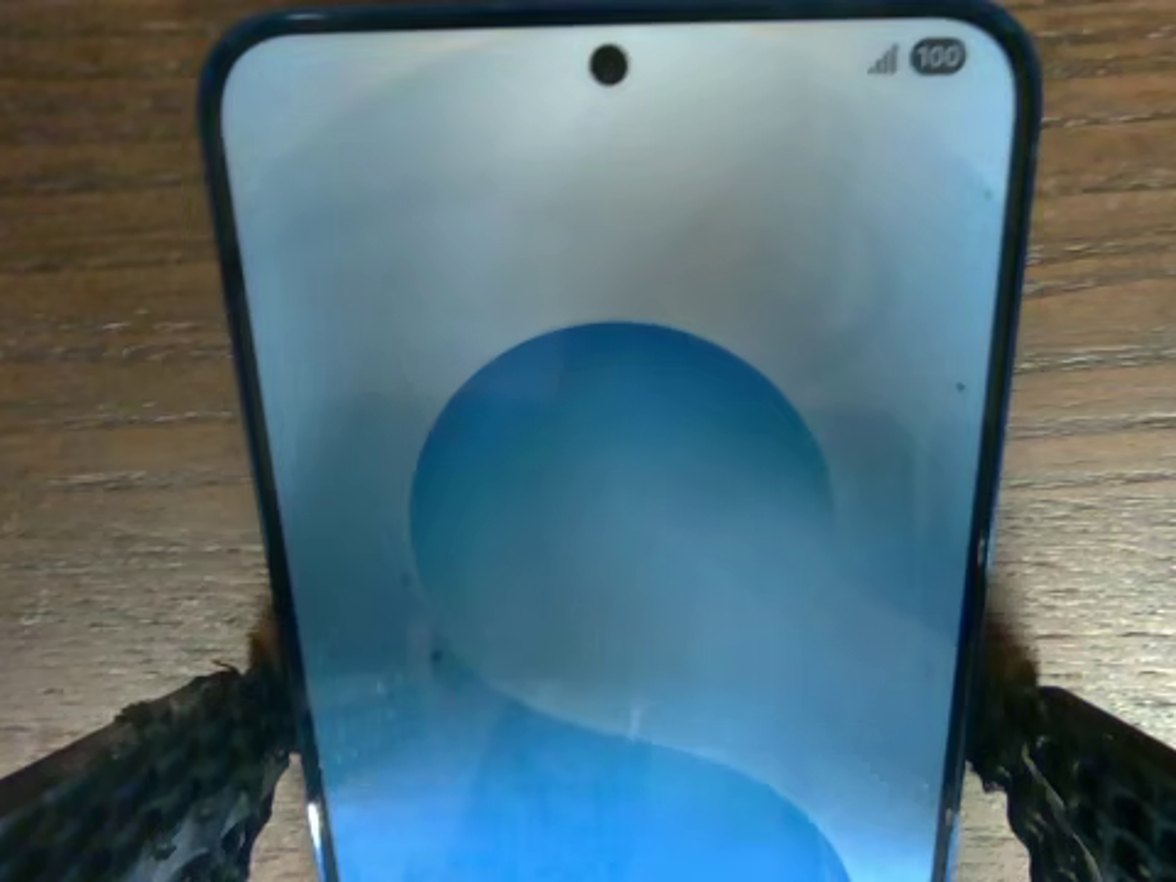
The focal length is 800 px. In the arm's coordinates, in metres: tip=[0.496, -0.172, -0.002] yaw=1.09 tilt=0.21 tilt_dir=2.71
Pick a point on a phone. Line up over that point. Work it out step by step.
Phone: pixel (621, 233)
Going straight down, the gripper lands at: (645, 723)
Offset right in the picture ≈ -0.003 m
Offset up in the picture ≈ 0.057 m
Picture right, in the arm's axes = (cos(yaw), sin(yaw)) = (cos(1.09), sin(1.09)) = (0.462, 0.887)
Picture up, in the arm's axes = (-sin(yaw), cos(yaw)) = (-0.887, 0.462)
Move = offset right · picture right + offset up · picture up = -0.003 · (0.462, 0.887) + 0.057 · (-0.887, 0.462) = (-0.052, 0.024) m
Target = tip + move = (0.496, -0.172) + (-0.052, 0.024) = (0.444, -0.148) m
Distance to move = √((-0.052)² + 0.024²) = 0.057 m
Lined up before moving (within 0.02 m)? 0.057 ≥ 0.02, so no
